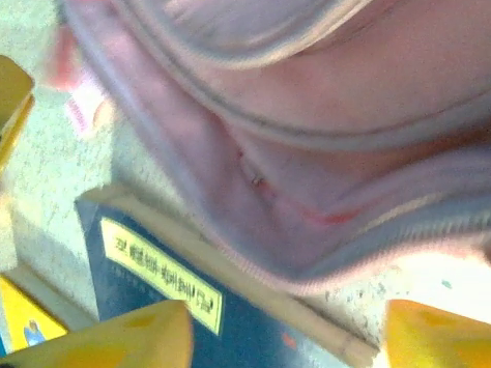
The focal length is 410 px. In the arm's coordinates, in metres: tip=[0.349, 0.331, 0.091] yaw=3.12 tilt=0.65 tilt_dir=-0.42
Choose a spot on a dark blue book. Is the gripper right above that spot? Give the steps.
Dark blue book: pixel (249, 343)
Where the gripper would land: (305, 306)
Gap right in the picture ≈ -0.072 m
Gap up in the picture ≈ -0.077 m
Picture right, in the arm's axes = (cos(yaw), sin(yaw)) = (cos(3.12), sin(3.12)) = (-1.000, 0.022)
Picture up, in the arm's axes = (-sin(yaw), cos(yaw)) = (-0.022, -1.000)
Move = gap right * picture right + gap up * picture up = -0.072 * (-1.000, 0.022) + (-0.077) * (-0.022, -1.000) = (0.074, 0.075) m
Target = tip + move = (0.349, 0.331) + (0.074, 0.075) = (0.423, 0.406) m
Length of the move = sqrt(0.074^2 + 0.075^2) = 0.105 m
Lined up (within 0.02 m)? 0.105 >= 0.02, so no
